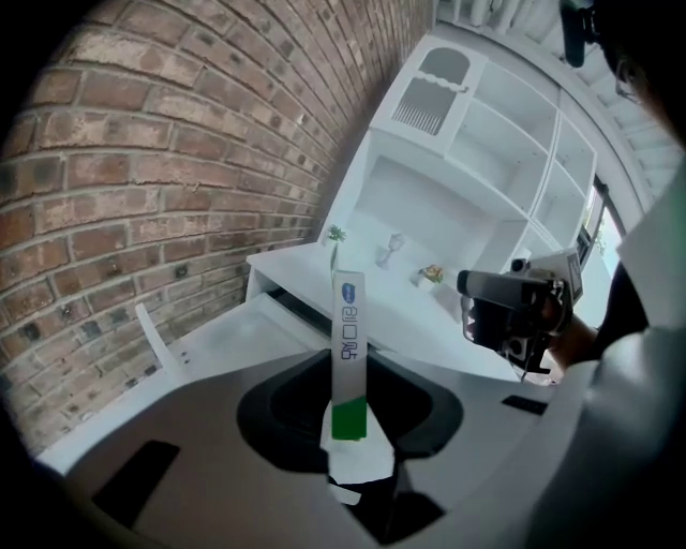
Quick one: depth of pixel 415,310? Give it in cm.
51.5 centimetres
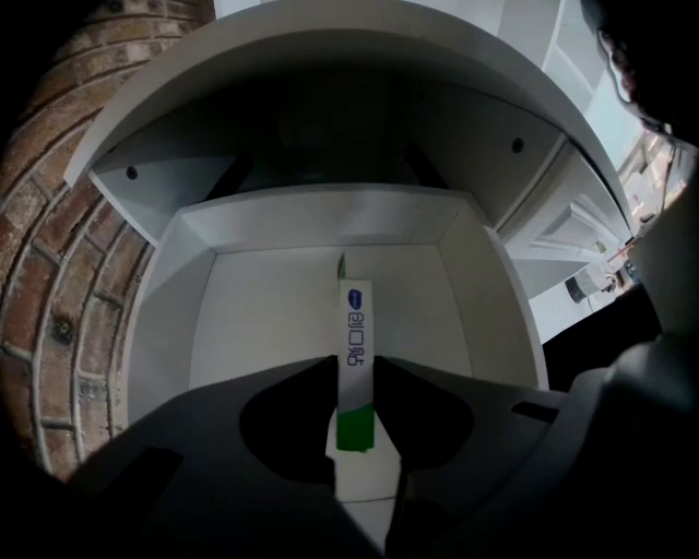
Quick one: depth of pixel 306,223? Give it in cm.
16.4 centimetres
